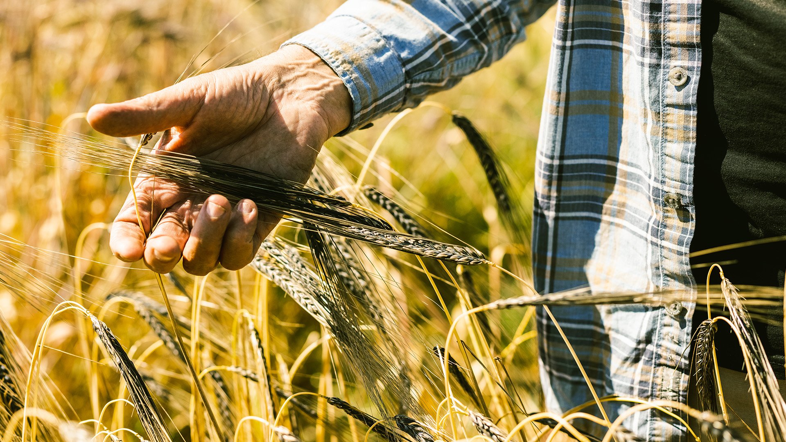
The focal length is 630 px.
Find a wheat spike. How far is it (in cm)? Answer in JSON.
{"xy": [706, 366], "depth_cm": 40.9}
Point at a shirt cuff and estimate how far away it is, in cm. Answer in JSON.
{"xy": [358, 66], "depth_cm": 53.5}
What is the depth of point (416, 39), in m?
0.556
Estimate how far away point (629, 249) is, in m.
0.538
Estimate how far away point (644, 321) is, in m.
0.519
